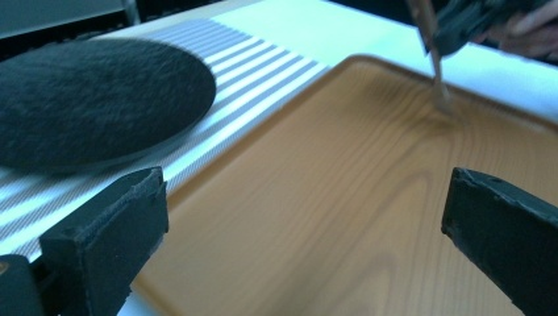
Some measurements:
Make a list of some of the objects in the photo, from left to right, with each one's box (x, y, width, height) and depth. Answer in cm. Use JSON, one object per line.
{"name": "striped cloth", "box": [0, 20, 326, 241], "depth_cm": 34.8}
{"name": "brown wooden tray", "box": [136, 57, 422, 259], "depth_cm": 21.7}

